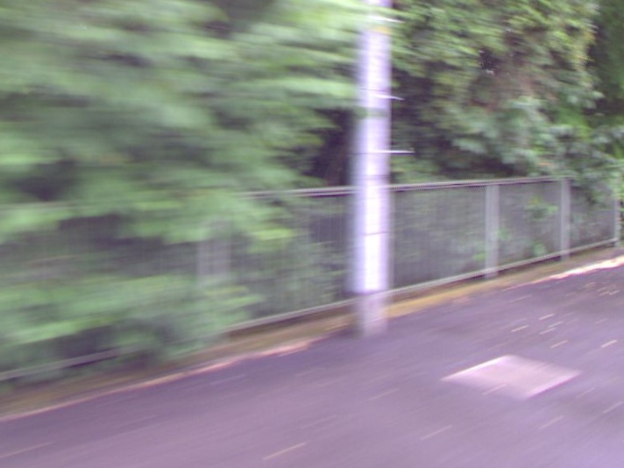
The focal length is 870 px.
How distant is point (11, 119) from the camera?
4322mm

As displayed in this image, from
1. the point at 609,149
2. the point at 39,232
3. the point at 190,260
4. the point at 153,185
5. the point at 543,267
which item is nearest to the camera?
the point at 39,232

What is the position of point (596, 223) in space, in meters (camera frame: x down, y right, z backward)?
(-0.18, 3.49, -12.00)

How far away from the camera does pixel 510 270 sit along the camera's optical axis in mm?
9883

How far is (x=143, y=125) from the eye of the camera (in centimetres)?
463

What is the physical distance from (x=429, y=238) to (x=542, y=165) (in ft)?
9.42

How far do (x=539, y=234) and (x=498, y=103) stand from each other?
180 cm

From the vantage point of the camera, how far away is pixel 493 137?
9.91 meters

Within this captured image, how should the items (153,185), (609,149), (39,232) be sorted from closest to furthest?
(39,232)
(153,185)
(609,149)

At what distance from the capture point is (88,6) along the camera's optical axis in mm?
4945

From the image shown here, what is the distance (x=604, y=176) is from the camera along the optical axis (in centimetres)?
1129

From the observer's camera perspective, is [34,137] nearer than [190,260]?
Yes

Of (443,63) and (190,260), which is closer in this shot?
(190,260)

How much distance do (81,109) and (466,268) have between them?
526cm

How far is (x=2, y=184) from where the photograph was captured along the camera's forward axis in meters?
4.21

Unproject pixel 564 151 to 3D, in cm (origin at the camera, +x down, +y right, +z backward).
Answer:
(-107, 316, -1205)

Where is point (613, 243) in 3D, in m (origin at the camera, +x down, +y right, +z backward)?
(0.07, 3.91, -12.83)

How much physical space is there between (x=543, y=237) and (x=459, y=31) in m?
3.06

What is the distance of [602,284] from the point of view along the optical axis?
31.4ft

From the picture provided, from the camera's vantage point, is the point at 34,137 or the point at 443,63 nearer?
the point at 34,137

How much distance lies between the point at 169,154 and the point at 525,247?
595 centimetres

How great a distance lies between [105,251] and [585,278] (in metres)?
6.40

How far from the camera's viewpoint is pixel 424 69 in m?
9.43
